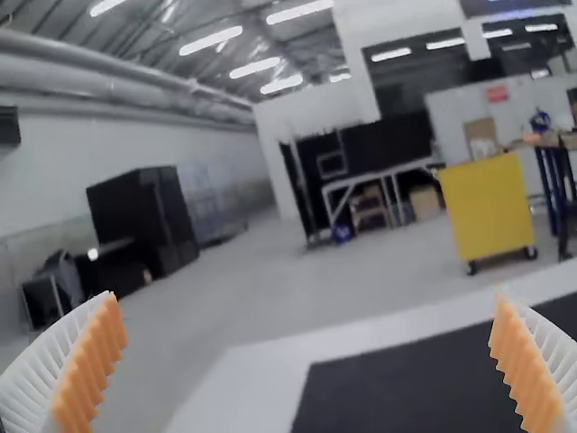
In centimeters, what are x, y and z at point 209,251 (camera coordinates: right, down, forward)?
(-185.3, 47.1, 897.4)

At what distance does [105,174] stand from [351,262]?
4.169 m

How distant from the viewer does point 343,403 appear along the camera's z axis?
717 mm

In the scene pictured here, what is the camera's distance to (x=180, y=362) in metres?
3.651

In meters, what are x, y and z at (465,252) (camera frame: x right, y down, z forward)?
(1.276, 0.220, 3.943)

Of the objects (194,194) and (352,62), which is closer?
(352,62)

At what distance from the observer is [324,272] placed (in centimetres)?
555.3

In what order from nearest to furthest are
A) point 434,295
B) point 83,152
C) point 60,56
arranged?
1. point 434,295
2. point 60,56
3. point 83,152

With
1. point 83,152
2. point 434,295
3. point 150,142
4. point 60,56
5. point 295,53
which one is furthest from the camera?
point 295,53

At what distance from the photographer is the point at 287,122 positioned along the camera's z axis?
876.7 cm

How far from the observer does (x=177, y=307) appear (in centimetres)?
559.0

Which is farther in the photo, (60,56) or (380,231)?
(380,231)

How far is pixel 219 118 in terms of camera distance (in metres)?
10.086

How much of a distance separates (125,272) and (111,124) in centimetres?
247.3

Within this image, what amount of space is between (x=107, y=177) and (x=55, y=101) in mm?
1589

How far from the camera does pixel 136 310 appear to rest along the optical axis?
5978 millimetres

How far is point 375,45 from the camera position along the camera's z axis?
7311 millimetres

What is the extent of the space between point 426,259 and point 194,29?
560.2 centimetres

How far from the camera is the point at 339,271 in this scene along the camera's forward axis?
536.8cm

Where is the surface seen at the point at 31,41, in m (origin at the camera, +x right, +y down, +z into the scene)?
(-3.428, -2.258, 4.734)

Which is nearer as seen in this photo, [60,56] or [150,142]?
[60,56]

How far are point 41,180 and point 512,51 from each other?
280.36 inches

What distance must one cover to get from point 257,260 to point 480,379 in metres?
6.844
